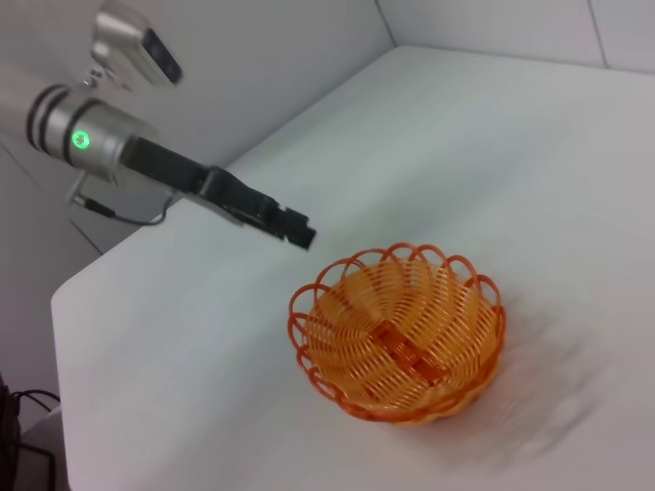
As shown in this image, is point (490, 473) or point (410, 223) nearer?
point (490, 473)

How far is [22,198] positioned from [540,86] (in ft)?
2.85

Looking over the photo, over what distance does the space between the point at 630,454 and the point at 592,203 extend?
20.5 centimetres

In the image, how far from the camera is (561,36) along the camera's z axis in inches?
24.04

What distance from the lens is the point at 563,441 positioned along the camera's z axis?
32.6 centimetres

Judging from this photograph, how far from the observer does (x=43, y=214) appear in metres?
1.09

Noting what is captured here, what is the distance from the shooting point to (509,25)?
66.9 cm

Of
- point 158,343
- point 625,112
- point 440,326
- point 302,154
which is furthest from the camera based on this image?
point 302,154

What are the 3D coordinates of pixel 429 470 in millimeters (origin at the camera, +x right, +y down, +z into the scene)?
(54, 126, 352)

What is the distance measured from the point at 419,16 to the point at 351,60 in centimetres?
12.8

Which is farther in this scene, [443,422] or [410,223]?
[410,223]

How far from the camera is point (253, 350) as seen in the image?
0.52 metres

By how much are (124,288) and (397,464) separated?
473 millimetres

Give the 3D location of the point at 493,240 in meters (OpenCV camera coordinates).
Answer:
(0.122, -0.005, 0.476)

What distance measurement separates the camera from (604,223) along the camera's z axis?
43.2cm

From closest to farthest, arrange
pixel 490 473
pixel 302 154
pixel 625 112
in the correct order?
pixel 490 473
pixel 625 112
pixel 302 154

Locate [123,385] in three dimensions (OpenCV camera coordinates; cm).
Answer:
(-19.4, 12.8, 57.5)

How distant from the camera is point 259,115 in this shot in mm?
878

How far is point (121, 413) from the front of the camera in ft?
1.78

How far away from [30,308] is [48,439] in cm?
26.0

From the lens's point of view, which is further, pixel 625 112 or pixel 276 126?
pixel 276 126

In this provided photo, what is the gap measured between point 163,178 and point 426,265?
0.20 meters

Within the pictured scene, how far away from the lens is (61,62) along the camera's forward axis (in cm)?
74.3
